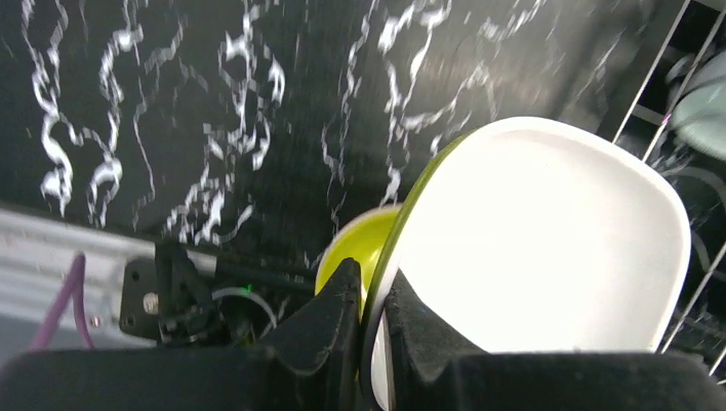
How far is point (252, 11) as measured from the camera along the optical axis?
0.329 meters

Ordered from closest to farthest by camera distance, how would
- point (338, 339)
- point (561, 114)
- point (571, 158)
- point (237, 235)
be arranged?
point (338, 339) < point (571, 158) < point (561, 114) < point (237, 235)

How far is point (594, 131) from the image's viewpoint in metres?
0.330

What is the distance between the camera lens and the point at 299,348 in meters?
0.078

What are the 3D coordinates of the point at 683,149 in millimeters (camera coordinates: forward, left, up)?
(327, -244, 43)

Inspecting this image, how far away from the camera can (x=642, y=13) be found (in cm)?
31.4

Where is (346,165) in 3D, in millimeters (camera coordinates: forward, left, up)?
(344, 13, 30)

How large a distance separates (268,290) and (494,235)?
9.81 inches

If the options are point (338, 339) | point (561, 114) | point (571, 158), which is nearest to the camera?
point (338, 339)

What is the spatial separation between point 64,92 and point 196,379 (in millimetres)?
394

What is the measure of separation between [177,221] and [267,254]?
0.248 feet

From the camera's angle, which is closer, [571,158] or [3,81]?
[571,158]

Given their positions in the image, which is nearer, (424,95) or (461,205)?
(461,205)

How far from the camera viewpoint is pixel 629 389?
0.031m

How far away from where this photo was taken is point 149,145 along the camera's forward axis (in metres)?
0.350

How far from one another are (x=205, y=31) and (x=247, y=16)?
3.3 centimetres

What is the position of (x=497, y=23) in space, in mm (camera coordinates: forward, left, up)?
(321, -98, 132)

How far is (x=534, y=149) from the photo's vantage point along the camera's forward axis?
0.145 m

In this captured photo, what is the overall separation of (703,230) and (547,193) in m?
0.276

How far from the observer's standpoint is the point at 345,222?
1.153 ft

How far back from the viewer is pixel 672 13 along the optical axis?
0.313 m

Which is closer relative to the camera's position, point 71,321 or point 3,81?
point 3,81

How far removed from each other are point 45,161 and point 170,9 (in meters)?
0.157
